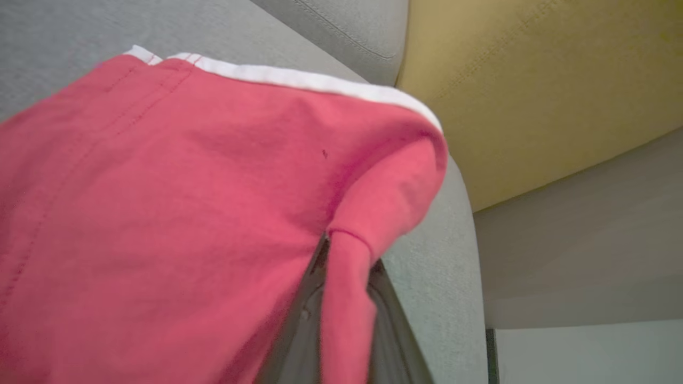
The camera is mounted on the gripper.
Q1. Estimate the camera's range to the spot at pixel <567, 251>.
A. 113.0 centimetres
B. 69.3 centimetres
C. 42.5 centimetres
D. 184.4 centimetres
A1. C.

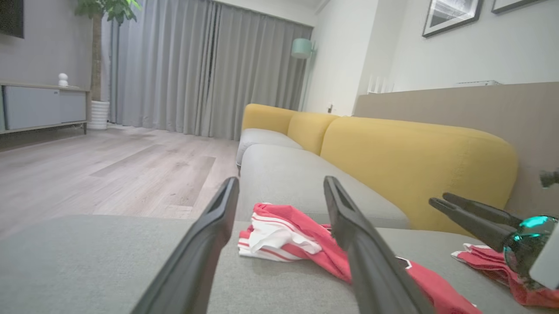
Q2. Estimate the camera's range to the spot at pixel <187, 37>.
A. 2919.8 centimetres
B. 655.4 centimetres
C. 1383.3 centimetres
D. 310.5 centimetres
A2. D.

